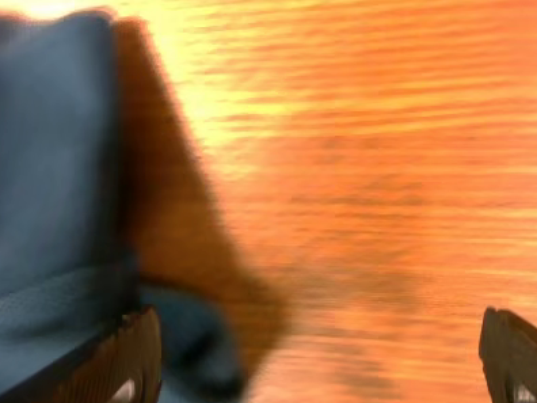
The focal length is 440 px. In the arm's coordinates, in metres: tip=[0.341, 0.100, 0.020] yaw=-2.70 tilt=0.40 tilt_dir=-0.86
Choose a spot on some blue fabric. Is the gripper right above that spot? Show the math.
Blue fabric: pixel (19, 272)
Where the gripper would land: (343, 282)
Error right in the image ≈ -0.090 m
Error up in the image ≈ 0.004 m
Image right, in the arm's axes = (cos(yaw), sin(yaw)) = (cos(-2.70), sin(-2.70)) = (-0.904, -0.427)
Image up, in the arm's axes = (-sin(yaw), cos(yaw)) = (0.427, -0.904)
Move = error right × image right + error up × image up = -0.090 × (-0.904, -0.427) + 0.004 × (0.427, -0.904) = (0.083, 0.035) m
Target = tip + move = (0.341, 0.100) + (0.083, 0.035) = (0.424, 0.135) m
Length of the move = √(0.083² + 0.035²) = 0.090 m
Lined up (within 0.02 m)? 0.090 ≥ 0.02, so no
